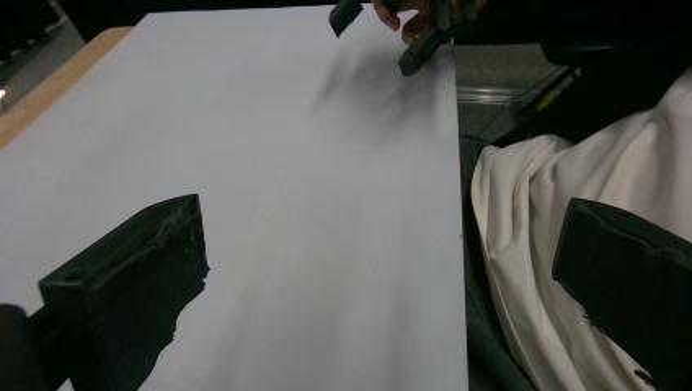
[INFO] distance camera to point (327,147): 0.348 m
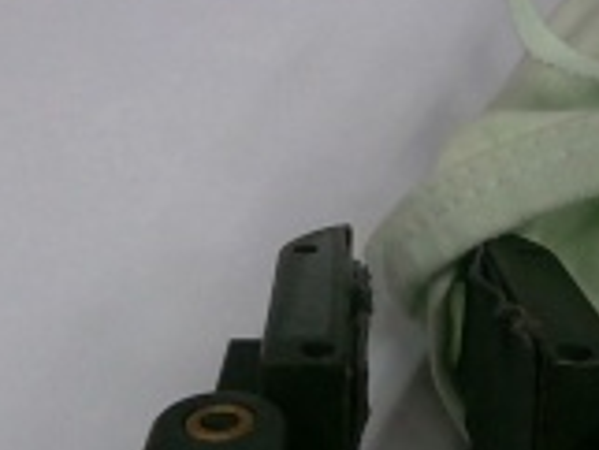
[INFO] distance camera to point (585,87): 0.096 m
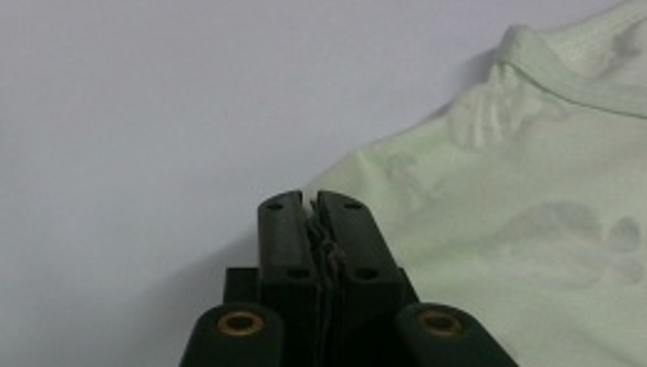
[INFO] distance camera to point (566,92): 0.151 m
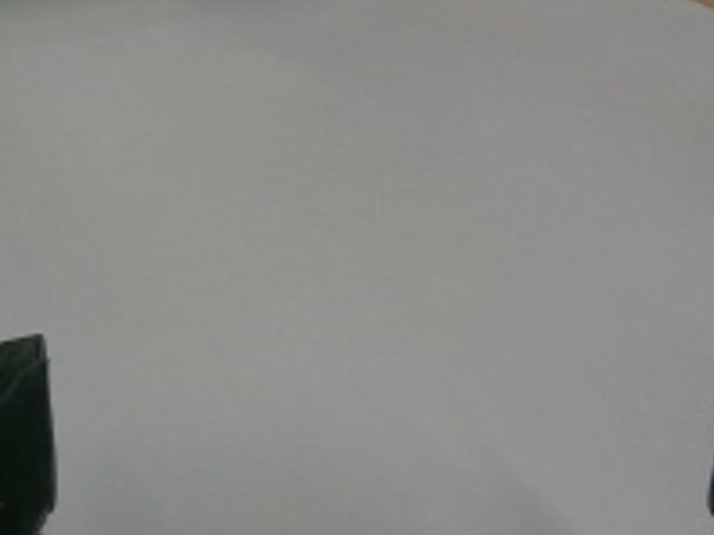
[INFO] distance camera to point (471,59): 0.365 m
